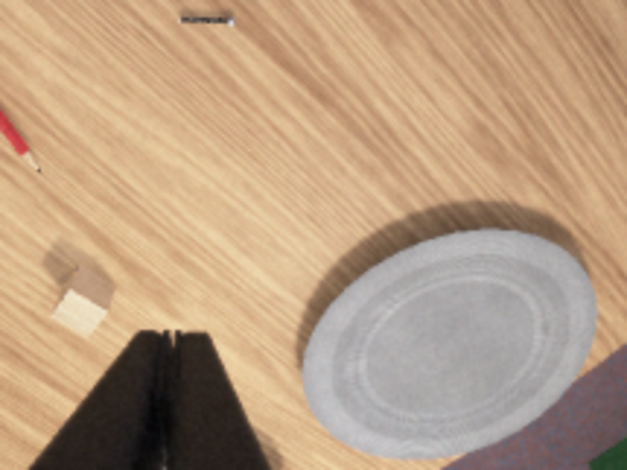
- distance camera to the plate at pixel 450,345: 47.2 cm.
- the surface at 86,173 z distance from camera: 37.6 cm.
- range to the block at pixel 83,302: 39.1 cm.
- camera-nearest of the surface at 543,48 and the surface at 13,278: The surface at 543,48.
- depth reading for the surface at 383,176: 39.5 cm.
- depth to the surface at 345,191: 39.8 cm.
